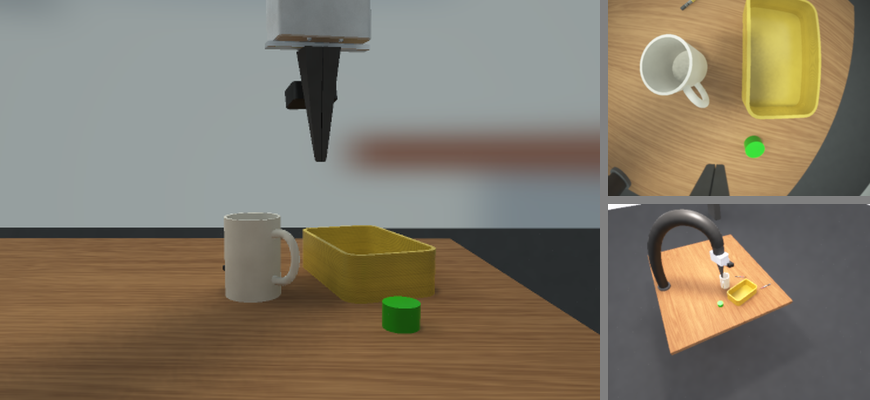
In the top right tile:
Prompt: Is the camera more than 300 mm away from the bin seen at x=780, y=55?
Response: no

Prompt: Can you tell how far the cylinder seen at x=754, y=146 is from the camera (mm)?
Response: In this image, the depth of the cylinder seen at x=754, y=146 is roughly 225 mm.

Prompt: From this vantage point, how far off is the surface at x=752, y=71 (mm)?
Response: Looking through the camera, the surface at x=752, y=71 is about 222 mm away.

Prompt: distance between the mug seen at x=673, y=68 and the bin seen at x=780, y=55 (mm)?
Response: A string stretched from the mug seen at x=673, y=68 to the bin seen at x=780, y=55 would measure 197 mm.

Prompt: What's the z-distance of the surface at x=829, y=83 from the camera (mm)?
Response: The image puts the surface at x=829, y=83 at a depth of 243 mm.

